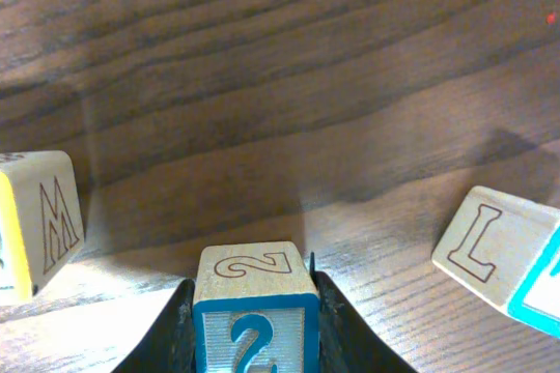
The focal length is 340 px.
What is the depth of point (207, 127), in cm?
9.7
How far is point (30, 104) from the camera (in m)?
0.09
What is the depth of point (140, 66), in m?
0.09
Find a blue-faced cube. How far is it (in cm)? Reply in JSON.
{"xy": [255, 309], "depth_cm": 7.6}
